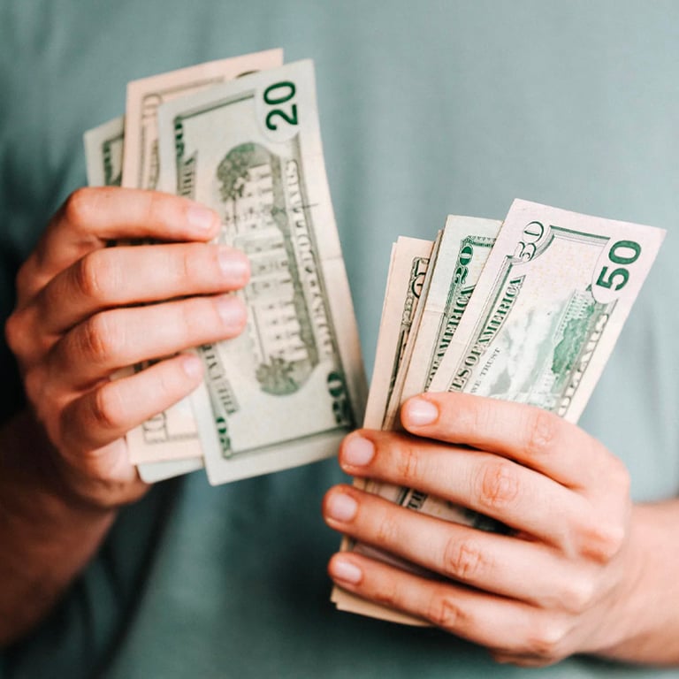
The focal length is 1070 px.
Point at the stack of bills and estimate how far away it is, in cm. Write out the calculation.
Pixel: (286, 247)
Opposite edges: (219, 64), (276, 470)
Size in the image = √((276 - 219)² + (470 - 64)²) = 410 px
Physical size ≈ 15.0 cm
Distance = focal length · physical size / size in the image = 1070 · 15.0 / 410 = 39.1 cm
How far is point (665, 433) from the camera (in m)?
0.386
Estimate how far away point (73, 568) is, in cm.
43.5
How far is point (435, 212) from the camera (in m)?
0.395
